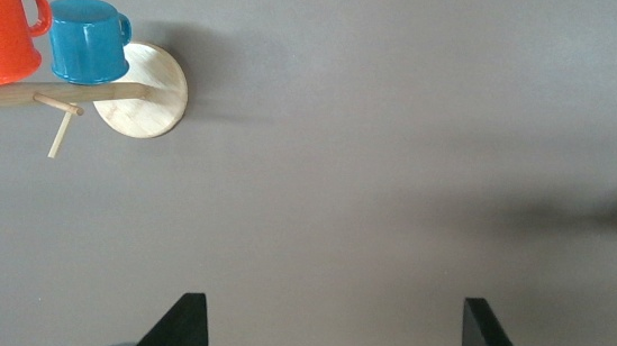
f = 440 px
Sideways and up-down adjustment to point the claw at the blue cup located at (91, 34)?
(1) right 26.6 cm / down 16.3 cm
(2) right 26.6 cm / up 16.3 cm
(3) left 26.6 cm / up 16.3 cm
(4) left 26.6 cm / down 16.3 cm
3
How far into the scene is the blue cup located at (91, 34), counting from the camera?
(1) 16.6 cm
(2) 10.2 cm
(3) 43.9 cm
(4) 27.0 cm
3
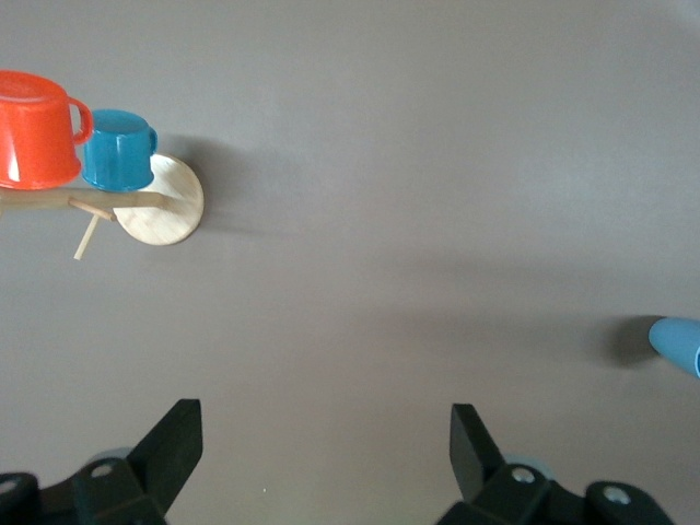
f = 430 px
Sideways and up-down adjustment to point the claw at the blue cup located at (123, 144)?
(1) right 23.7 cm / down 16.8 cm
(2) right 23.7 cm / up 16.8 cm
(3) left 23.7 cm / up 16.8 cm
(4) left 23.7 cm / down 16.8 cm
3
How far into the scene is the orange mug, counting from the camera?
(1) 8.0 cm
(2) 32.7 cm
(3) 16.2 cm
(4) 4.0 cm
2
